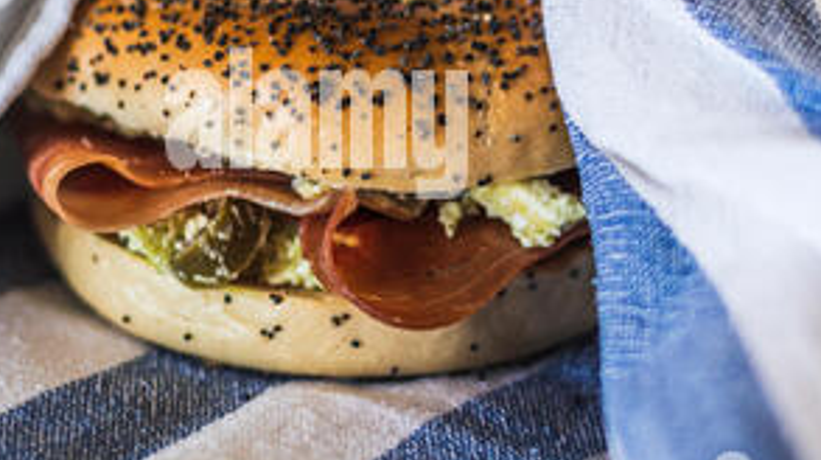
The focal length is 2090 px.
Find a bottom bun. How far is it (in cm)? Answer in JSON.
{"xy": [315, 315], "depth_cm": 38.2}
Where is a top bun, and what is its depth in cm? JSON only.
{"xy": [306, 35], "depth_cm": 37.9}
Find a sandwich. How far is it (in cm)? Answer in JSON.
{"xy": [318, 158], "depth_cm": 36.8}
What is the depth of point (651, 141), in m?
0.336
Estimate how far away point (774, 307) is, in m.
0.316
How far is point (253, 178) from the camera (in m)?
0.381
